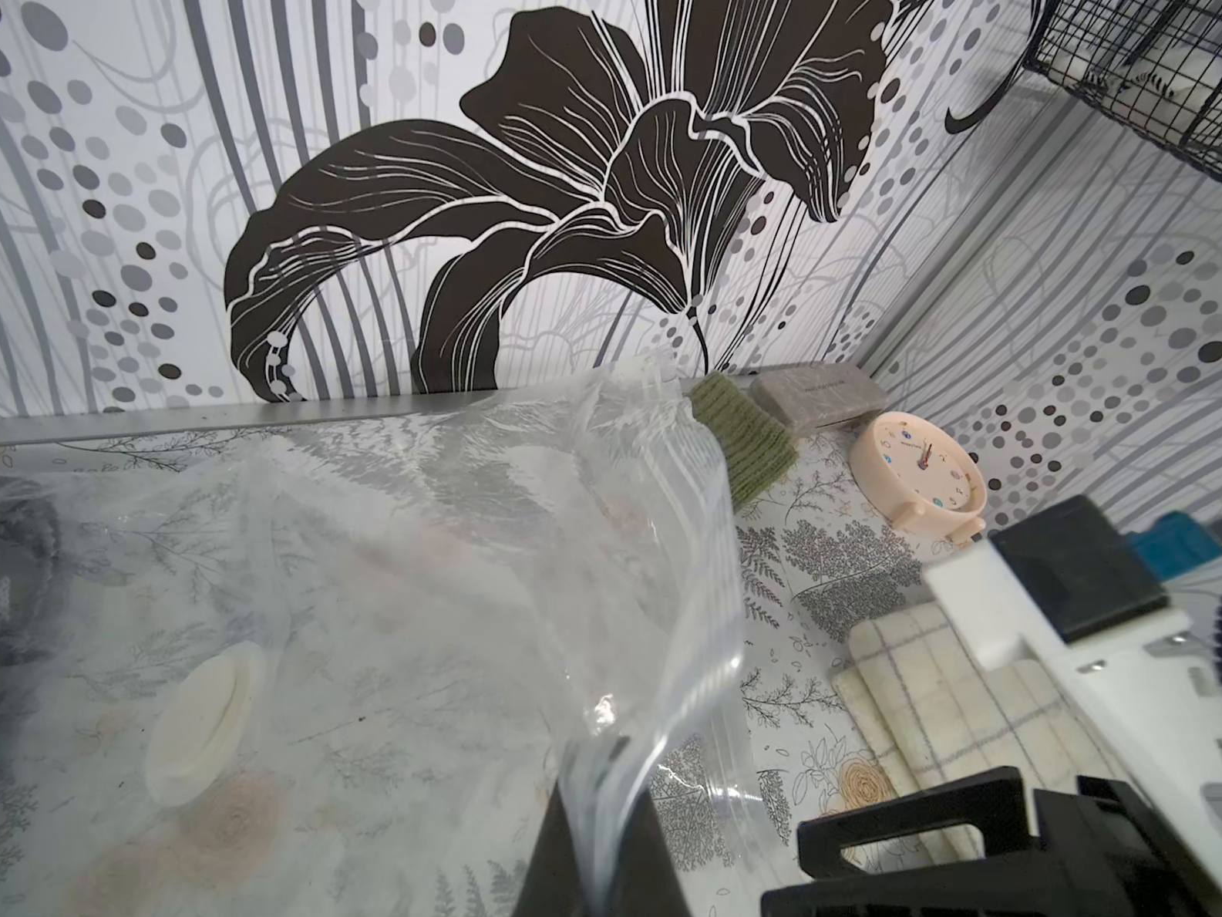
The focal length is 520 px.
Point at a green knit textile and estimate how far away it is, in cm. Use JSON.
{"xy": [755, 441], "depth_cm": 43.5}
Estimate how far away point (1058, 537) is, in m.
0.139
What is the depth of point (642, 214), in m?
0.412
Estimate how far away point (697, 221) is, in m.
0.435
